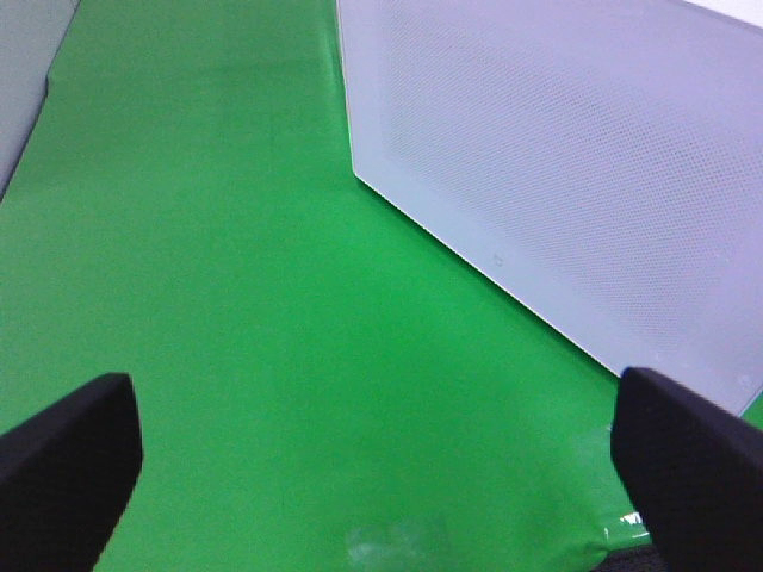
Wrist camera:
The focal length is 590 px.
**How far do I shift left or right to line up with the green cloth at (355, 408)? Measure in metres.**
0.012 metres left.

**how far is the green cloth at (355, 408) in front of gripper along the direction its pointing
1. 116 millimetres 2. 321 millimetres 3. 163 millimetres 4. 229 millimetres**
4.

